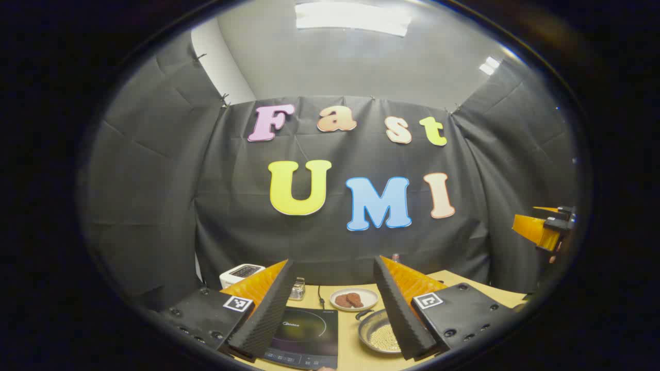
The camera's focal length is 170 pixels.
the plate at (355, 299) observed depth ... 55.2 cm.
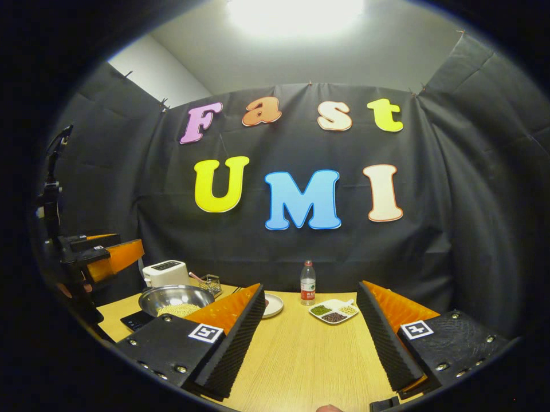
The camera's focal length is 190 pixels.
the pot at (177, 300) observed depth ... 53.6 cm.
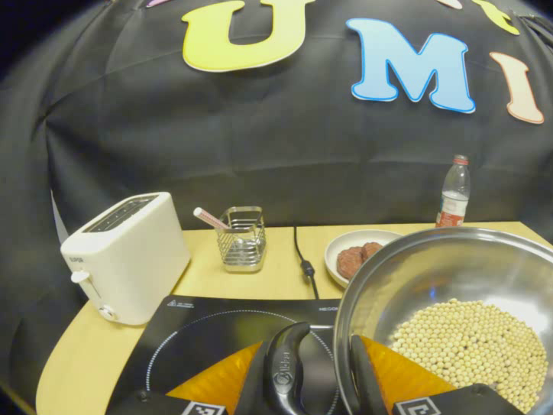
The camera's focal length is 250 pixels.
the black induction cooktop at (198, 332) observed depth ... 23.8 cm.
